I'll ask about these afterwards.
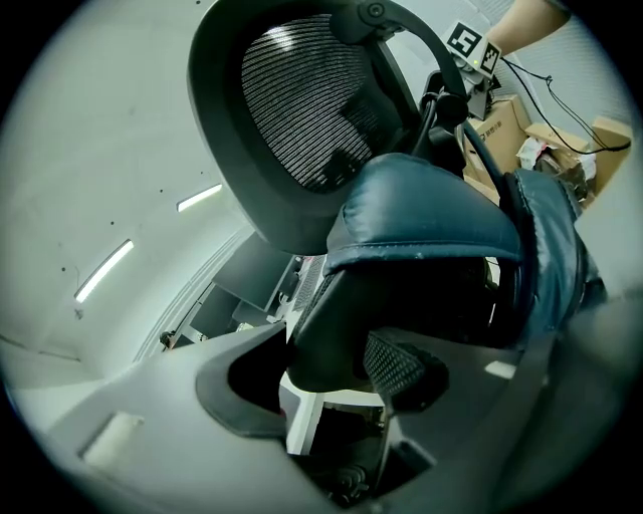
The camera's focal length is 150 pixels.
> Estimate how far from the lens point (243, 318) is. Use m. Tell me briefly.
Around 0.73 metres.
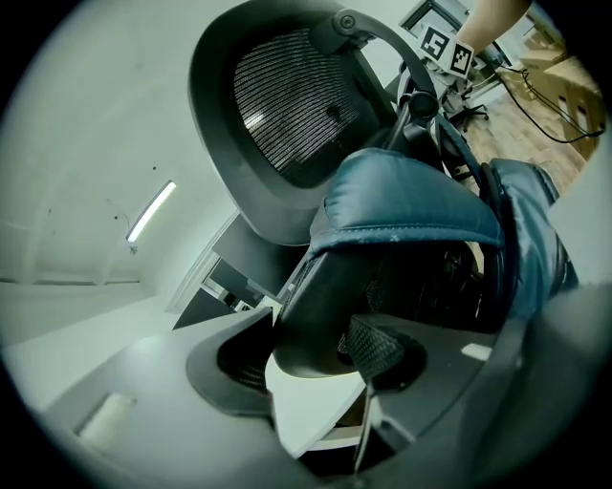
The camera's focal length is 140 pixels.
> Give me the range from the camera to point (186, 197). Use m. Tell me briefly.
2.43 metres.
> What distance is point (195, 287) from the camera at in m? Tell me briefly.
Point (195, 287) sits about 2.77 metres away.
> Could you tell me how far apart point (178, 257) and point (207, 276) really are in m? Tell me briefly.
Approximately 0.78 metres.
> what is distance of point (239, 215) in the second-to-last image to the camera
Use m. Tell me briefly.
Close to 3.94 metres.
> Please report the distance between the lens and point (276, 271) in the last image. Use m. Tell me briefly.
That's 0.48 metres.
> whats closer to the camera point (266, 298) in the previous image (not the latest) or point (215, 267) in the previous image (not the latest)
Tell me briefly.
That would be point (266, 298) in the previous image (not the latest).
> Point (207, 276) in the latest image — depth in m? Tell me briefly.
Point (207, 276) in the latest image sits about 2.90 metres away.
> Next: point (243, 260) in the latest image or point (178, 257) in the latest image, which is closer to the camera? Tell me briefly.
The closer one is point (243, 260) in the latest image.
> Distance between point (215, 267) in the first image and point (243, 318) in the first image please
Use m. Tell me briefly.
That's roughly 3.06 metres.
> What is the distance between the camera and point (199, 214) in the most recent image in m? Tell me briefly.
Its depth is about 2.71 metres.
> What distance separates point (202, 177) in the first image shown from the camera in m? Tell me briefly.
The depth is 2.53 metres.
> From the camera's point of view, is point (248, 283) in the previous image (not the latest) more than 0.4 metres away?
Yes.
